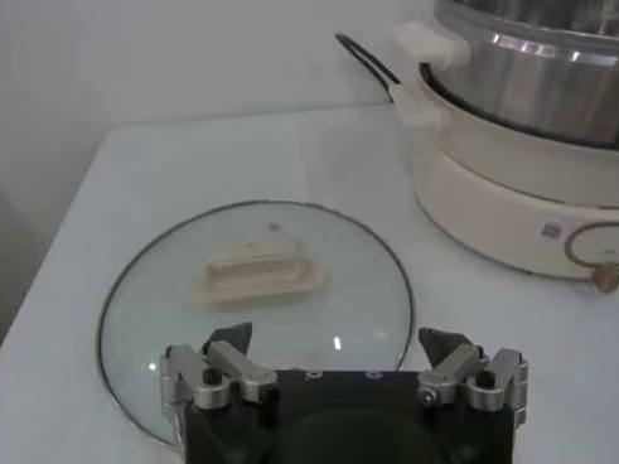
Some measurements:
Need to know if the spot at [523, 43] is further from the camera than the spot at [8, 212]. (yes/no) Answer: No.
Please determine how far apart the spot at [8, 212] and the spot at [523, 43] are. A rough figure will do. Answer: Approximately 0.75m.
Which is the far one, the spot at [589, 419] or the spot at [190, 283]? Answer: The spot at [190, 283].
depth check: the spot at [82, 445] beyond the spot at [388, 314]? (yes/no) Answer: No.
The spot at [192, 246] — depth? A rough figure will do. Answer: Approximately 0.42m.
